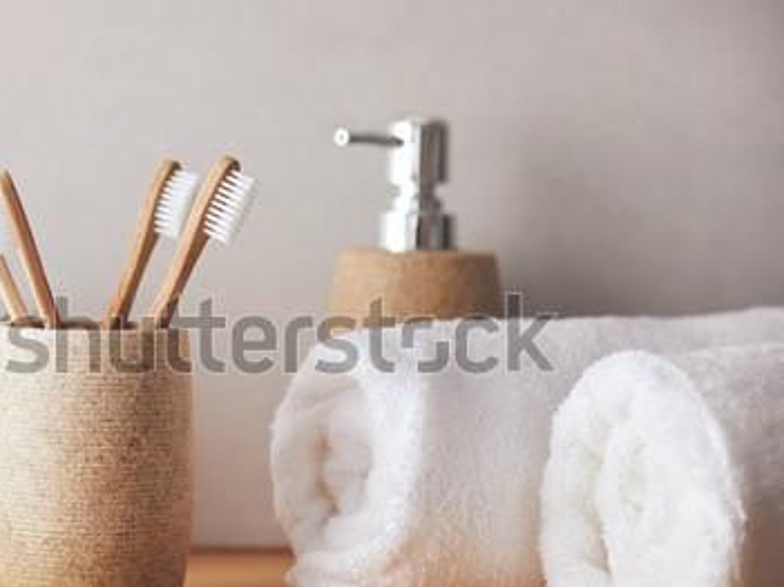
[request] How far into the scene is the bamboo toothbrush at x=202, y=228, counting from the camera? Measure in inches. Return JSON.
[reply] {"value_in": 32.6}
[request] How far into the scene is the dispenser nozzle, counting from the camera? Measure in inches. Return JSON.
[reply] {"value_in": 37.5}
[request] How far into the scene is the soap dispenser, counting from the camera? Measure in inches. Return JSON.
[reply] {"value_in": 37.3}
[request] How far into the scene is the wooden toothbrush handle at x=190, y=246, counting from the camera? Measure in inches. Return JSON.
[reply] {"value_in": 32.6}
